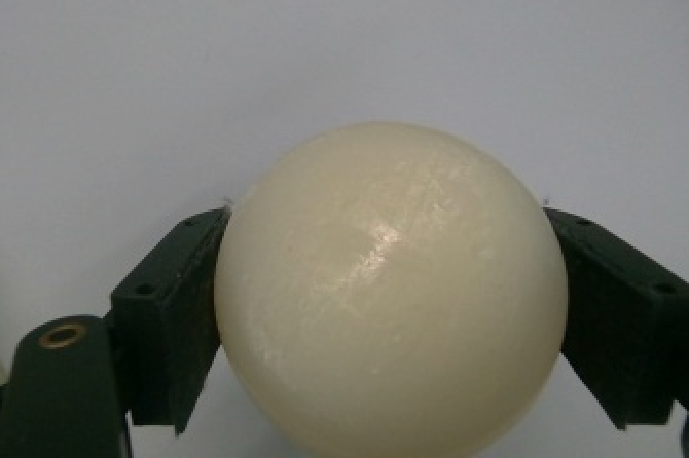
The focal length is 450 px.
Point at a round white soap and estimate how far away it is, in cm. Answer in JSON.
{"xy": [391, 292], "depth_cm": 7.0}
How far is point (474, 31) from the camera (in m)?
0.203
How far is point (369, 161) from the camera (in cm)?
8.0
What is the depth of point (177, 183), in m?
0.170
